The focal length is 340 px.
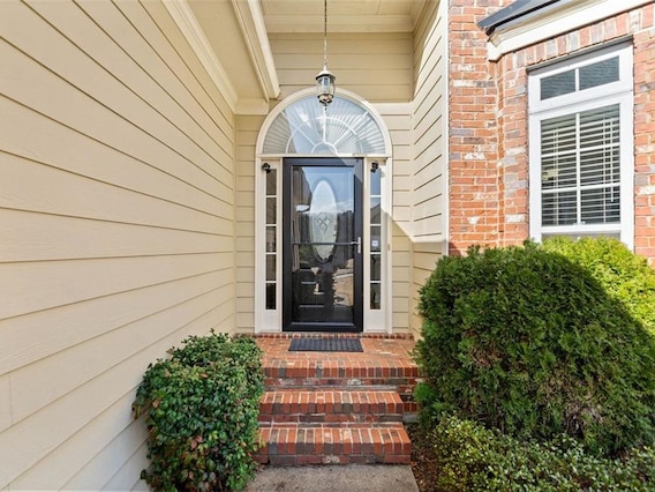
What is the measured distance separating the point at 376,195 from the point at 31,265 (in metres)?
3.41

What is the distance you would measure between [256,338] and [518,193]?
3.07m

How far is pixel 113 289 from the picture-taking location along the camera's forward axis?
65.3 inches

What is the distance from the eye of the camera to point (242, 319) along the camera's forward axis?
13.5 ft

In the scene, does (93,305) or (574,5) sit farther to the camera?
(574,5)

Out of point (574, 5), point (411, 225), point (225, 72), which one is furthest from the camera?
point (411, 225)

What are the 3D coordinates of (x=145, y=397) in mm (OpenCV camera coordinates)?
(-989, 824, 1849)

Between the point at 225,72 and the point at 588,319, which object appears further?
the point at 225,72

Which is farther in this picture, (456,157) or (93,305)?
(456,157)

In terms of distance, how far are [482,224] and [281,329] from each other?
8.16 ft

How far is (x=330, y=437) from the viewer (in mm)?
2550

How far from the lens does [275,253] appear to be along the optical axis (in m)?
4.15

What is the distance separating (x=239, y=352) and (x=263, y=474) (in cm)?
88

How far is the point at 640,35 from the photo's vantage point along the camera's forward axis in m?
2.46

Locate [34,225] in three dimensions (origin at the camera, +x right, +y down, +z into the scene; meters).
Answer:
(-1.04, -0.07, 1.21)

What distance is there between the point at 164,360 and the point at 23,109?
1.48 m

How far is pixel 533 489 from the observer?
1.71m

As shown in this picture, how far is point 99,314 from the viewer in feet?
5.08

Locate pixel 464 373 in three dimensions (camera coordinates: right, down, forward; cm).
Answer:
(90, 84, 226)

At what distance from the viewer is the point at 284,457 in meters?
2.47

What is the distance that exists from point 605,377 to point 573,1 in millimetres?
2690

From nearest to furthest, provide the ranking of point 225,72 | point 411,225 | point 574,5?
1. point 574,5
2. point 225,72
3. point 411,225

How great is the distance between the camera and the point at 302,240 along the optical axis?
413 centimetres
